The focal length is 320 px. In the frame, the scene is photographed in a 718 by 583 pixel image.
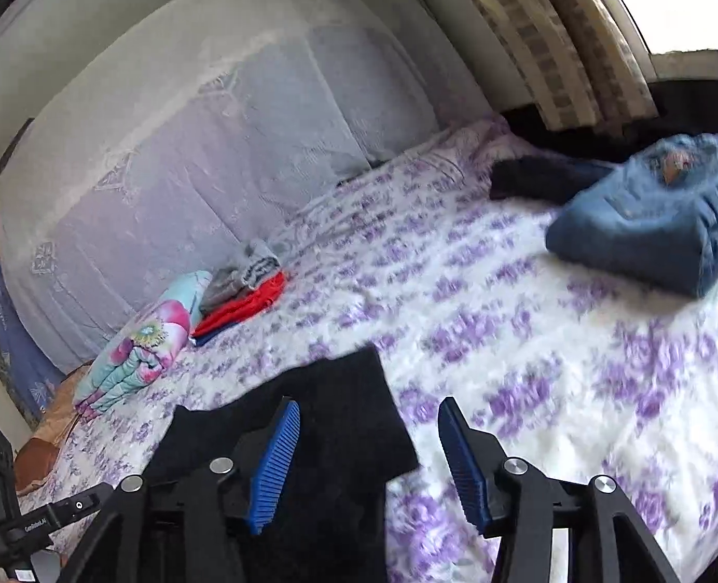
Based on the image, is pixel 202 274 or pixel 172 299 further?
pixel 202 274

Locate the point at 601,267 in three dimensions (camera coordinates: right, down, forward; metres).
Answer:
(0.211, -0.027, 0.220)

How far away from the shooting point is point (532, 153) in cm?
64.2

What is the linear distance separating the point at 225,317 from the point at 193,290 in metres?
0.25

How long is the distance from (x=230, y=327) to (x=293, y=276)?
19.4 centimetres

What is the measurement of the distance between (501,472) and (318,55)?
1.03m

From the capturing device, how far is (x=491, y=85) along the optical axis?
790 millimetres

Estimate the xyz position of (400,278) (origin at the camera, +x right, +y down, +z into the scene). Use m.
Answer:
(0.055, -0.018, 0.420)

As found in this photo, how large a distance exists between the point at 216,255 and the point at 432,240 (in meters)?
0.71

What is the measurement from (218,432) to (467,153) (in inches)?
31.27

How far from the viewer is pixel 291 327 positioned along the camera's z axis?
0.44 m

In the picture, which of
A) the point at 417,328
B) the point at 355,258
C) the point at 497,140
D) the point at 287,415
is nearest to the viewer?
the point at 287,415

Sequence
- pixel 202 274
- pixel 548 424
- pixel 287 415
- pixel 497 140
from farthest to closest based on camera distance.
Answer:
pixel 202 274 > pixel 497 140 > pixel 548 424 > pixel 287 415

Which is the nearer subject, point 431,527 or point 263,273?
point 431,527

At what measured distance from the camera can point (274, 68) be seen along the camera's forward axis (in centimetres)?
75.6

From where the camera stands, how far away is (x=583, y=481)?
9.6 centimetres

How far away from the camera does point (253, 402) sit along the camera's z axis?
0.29m

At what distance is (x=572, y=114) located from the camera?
0.48 metres

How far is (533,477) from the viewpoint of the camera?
2.47 inches

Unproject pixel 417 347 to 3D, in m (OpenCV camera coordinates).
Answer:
(0.049, 0.047, 0.261)

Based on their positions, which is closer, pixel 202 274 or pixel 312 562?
pixel 312 562

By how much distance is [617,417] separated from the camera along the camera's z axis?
0.11 m

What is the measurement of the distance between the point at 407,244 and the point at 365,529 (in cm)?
46.4
